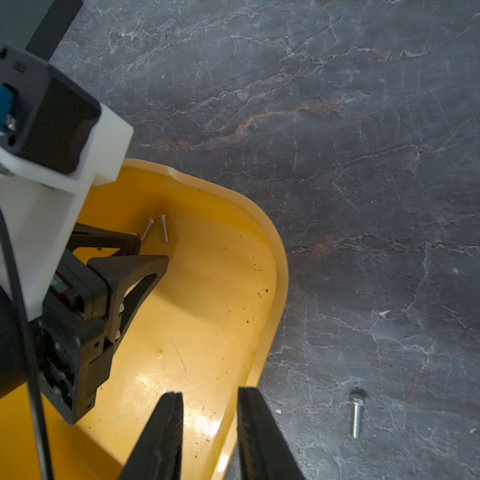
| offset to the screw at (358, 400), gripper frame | 4 inches right, 3 inches down, 2 inches forward |
